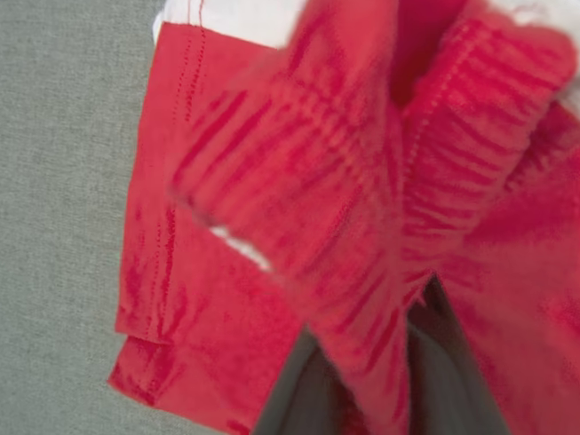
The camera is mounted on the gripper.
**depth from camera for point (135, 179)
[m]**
0.195 meters from the camera.

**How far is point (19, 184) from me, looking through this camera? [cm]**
Looks like 22.6 centimeters.

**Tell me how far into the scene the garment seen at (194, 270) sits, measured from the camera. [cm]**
Looks like 17.6 centimeters.

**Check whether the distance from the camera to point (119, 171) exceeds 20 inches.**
no

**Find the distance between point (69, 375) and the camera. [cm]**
Depth: 22.9 centimeters.

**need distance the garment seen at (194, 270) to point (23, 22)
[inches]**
Just about 5.8 inches.

